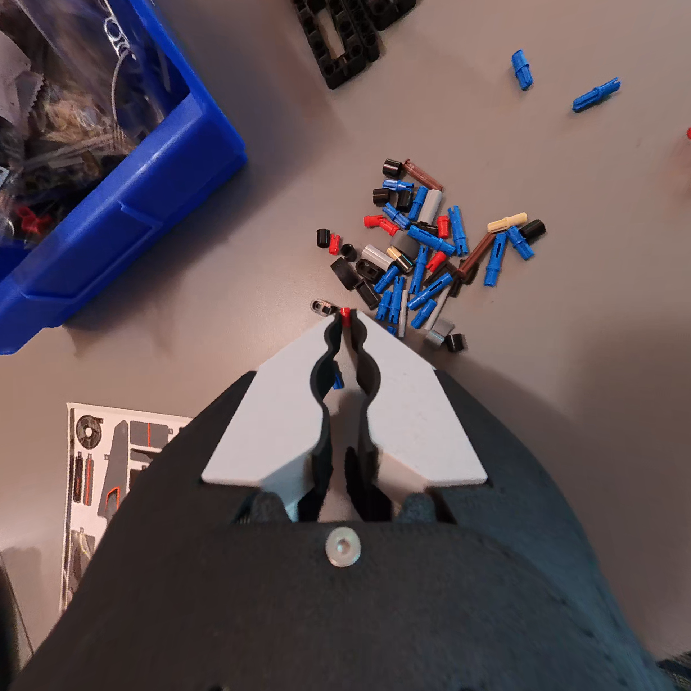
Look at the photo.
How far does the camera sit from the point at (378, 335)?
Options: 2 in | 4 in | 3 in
4 in
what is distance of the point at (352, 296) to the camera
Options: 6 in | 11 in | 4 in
6 in
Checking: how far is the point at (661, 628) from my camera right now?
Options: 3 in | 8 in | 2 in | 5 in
5 in
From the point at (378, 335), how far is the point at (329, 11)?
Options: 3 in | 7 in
7 in
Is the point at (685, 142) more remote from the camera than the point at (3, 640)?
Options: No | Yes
No
